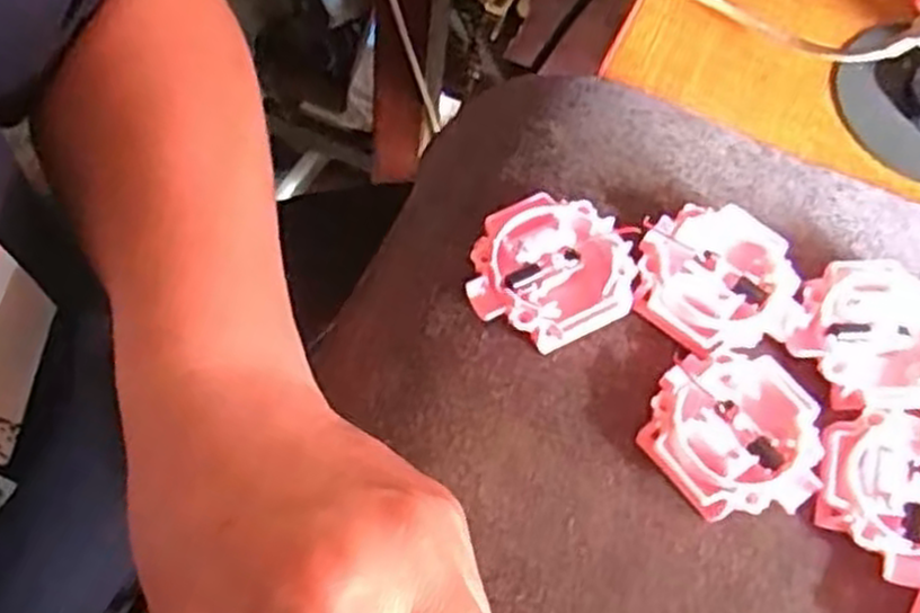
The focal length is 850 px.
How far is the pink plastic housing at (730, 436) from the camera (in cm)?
27.1
